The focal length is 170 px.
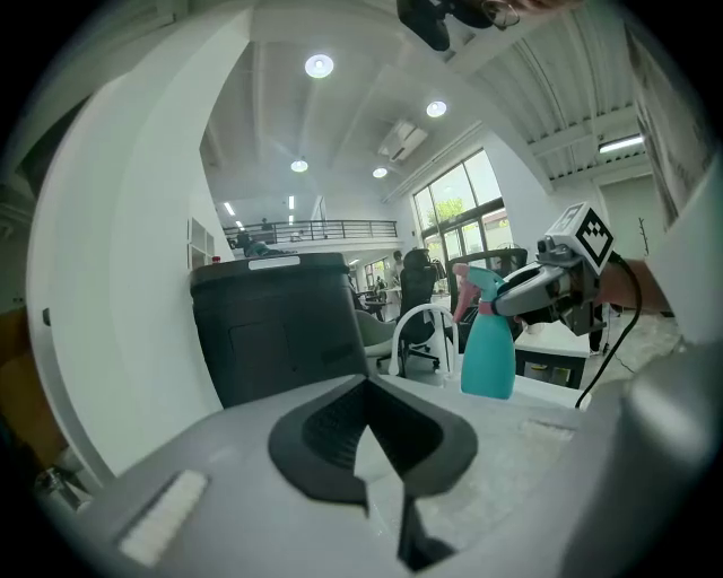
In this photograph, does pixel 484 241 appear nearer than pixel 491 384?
No

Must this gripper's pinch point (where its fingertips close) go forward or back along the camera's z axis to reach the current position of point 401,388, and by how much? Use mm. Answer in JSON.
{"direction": "back", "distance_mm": 22}

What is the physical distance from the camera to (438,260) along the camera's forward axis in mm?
5546

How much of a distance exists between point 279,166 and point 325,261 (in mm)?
5824

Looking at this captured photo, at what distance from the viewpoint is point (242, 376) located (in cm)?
37.1

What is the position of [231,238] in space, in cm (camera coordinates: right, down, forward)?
(-402.9, -156.7, 426.9)

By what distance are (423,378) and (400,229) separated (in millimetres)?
5911

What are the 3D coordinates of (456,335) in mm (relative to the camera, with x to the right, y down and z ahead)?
(268, 132, 448)

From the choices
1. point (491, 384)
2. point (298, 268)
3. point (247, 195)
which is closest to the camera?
point (491, 384)

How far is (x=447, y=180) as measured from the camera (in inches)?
176.58

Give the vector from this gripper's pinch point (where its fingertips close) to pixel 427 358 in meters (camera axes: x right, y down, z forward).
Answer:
(0.641, 0.646, 1.507)

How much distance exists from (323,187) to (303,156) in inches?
50.69

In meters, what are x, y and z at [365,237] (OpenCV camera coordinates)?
(0.045, -1.891, 5.924)

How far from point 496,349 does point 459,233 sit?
18.433ft

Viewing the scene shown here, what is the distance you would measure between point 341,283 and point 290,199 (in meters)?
6.079

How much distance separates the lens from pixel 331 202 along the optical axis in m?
5.317

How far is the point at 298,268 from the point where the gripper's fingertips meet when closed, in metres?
0.388

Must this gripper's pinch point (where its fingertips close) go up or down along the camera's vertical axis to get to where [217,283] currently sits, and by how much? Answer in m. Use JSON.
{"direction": "up", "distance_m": 0.069}

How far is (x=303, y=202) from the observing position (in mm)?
5412

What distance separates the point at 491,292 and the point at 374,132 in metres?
5.669

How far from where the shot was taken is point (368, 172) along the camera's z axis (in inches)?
200.73

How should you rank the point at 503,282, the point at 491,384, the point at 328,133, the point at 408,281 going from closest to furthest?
the point at 491,384, the point at 503,282, the point at 408,281, the point at 328,133

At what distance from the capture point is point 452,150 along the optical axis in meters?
3.694

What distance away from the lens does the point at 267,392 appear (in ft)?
1.307

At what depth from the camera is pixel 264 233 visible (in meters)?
4.736

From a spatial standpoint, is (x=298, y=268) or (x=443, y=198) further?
(x=443, y=198)

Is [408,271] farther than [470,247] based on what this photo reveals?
No
